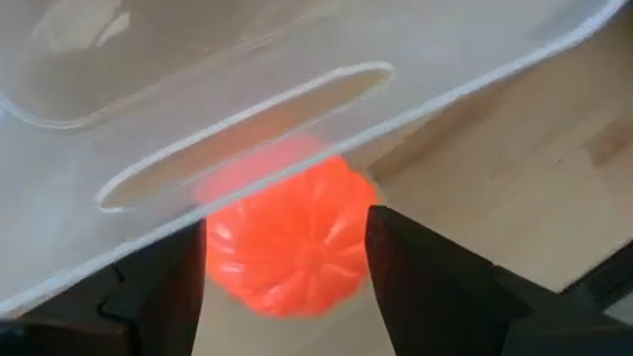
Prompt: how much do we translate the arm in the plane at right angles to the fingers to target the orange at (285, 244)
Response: left: 0.2 cm and down: 0.9 cm

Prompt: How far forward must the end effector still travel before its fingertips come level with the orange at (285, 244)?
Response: roughly 0.8 cm

